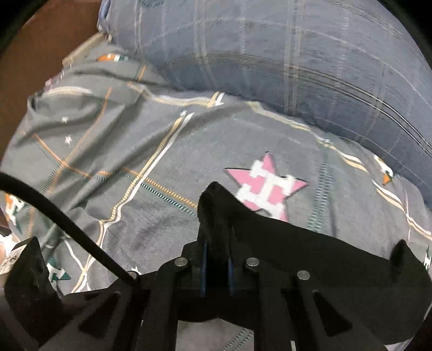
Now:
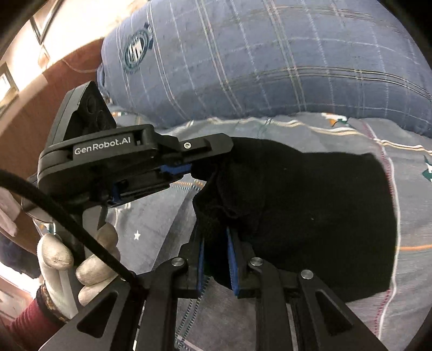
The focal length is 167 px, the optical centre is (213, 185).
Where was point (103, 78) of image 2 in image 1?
[107, 7]
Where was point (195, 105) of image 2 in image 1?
[234, 75]
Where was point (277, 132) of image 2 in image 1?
[342, 171]
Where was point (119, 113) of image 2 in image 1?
[116, 57]
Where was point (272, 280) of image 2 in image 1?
on the gripper
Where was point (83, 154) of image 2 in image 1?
out of view
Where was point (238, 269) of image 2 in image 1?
on the gripper
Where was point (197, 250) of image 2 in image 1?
on the gripper
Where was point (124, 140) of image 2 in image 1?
moved
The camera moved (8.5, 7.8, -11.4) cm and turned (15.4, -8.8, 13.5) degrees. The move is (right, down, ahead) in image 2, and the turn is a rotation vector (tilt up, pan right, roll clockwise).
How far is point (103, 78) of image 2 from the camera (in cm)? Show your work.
Match in image 1: (107, 7)
Lens distortion: too large to triangulate
Depth by eye ≈ 43.4 cm
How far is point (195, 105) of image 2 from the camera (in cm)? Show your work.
Match in image 1: (234, 75)
Lens distortion: too large to triangulate
Depth by eye ≈ 39.3 cm
